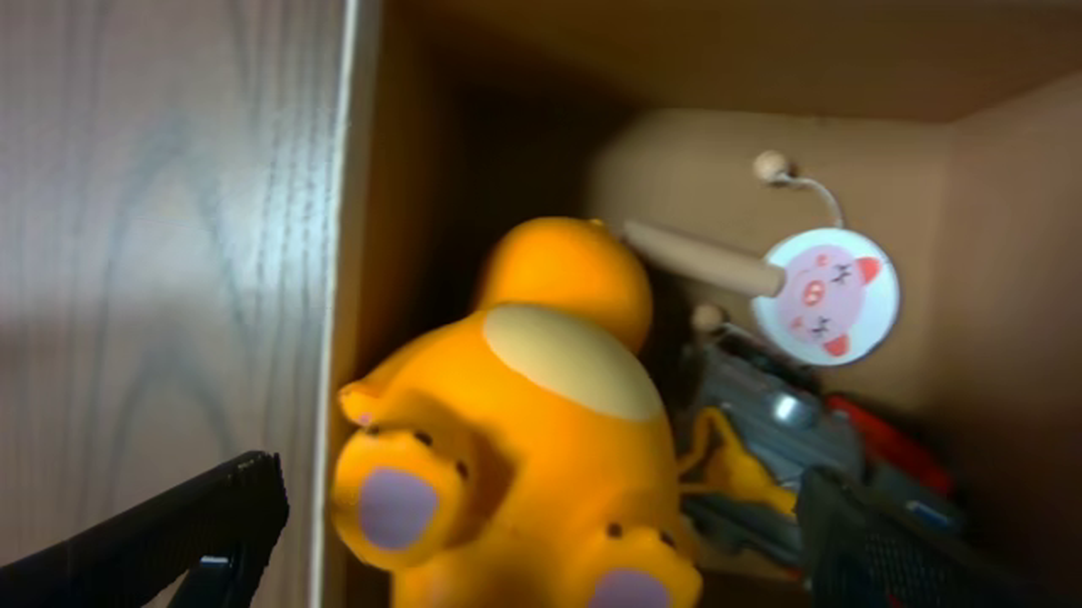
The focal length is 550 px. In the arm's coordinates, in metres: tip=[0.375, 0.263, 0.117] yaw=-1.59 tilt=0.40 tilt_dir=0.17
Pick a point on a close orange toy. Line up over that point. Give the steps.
Close orange toy: at (504, 499)
Where the gripper would land: (542, 470)
Offset right in the picture ~ -0.008 m
Offset up in the picture ~ -0.005 m
Picture right, in the arm's axes = (cos(yaw), sin(yaw)) = (cos(-1.59), sin(-1.59)) = (-0.019, -1.000)
Picture up, in the arm's axes = (-sin(yaw), cos(yaw)) = (1.000, -0.019)
Move = offset right * picture right + offset up * picture up = -0.008 * (-0.019, -1.000) + (-0.005) * (1.000, -0.019) = (-0.005, 0.008) m
Target = tip + move = (0.375, 0.263) + (-0.005, 0.008) = (0.370, 0.271) m
Distance to move = sqrt((-0.005)**2 + 0.008**2) = 0.009 m
Already lined up (within 0.02 m)? 0.009 < 0.02, so yes
